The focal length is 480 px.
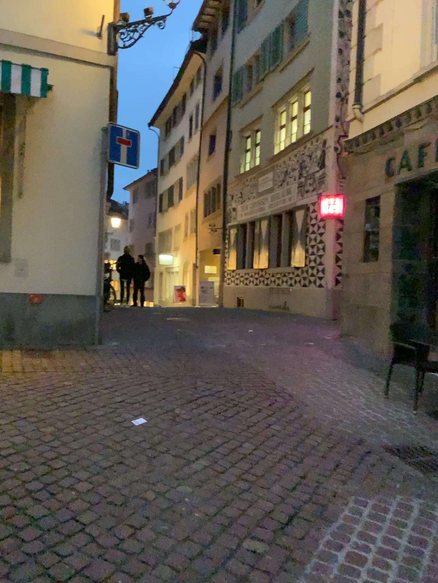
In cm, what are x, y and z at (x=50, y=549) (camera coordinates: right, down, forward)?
(-74, 117, 214)

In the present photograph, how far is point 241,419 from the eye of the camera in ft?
13.4

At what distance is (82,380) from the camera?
472 cm

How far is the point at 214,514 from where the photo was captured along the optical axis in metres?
2.57

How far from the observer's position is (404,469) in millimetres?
3406

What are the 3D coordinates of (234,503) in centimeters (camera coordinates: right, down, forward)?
(9, 122, 270)

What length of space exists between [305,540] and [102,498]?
1076mm

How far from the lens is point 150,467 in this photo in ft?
9.91

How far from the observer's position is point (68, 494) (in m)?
2.60

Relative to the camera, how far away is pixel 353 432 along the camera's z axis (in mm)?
4035

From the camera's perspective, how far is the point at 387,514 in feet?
8.91

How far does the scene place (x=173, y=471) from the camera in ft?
9.83

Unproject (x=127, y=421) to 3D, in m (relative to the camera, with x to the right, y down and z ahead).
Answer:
(-0.70, 1.05, 3.74)

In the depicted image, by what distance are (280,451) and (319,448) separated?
0.33 meters
